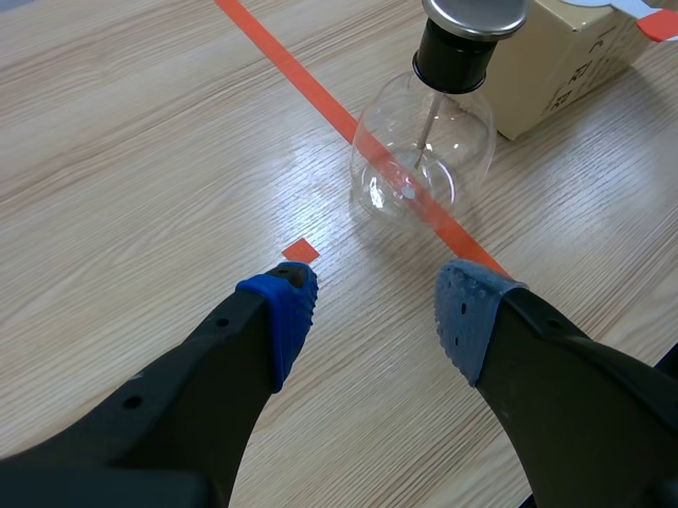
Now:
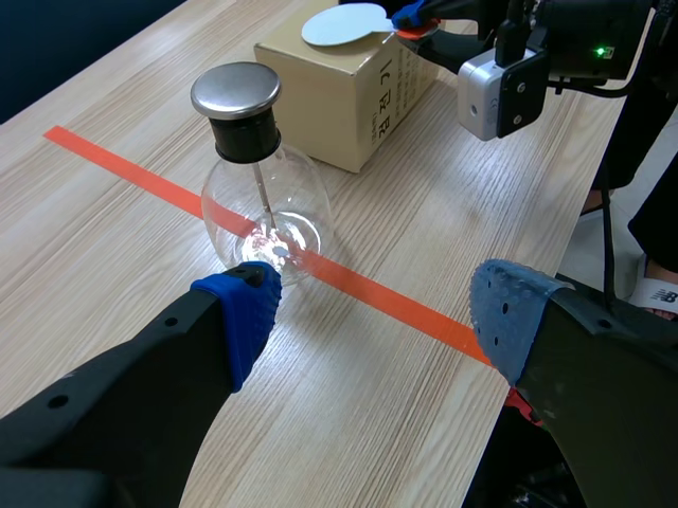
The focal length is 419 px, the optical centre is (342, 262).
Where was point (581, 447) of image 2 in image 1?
on the gripper
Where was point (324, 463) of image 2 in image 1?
[392, 417]
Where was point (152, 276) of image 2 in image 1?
[272, 170]
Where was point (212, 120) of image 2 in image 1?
[435, 30]
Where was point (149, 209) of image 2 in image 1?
[287, 99]
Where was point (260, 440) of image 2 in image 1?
[336, 371]
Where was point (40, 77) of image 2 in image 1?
out of view
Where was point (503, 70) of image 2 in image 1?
out of view
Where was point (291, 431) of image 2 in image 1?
[369, 375]
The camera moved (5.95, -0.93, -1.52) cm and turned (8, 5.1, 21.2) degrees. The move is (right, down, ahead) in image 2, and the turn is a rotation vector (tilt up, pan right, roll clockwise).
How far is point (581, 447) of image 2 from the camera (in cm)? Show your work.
Same point in image 1: it moves with the camera, so can't triangulate
Estimated depth ~ 9.0 cm
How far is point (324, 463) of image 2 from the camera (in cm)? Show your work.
Same point in image 1: (392, 417)
Lens distortion: small
Without the rotation = (392, 417) rotated by (-8, -5.1, -21.2) degrees = (423, 460)
Shift in x = 423 - 324 = 99 px
Pixels from centre = 423 - 342 = 81 px
Depth = (focal length * move right - pixels from centre * move ahead) / shift = (419 * 5.95 - 81 * (-1.52)) / 99 = (2493.05 - (-123.12)) / 99 = 2616.17 / 99 = 26.4 cm
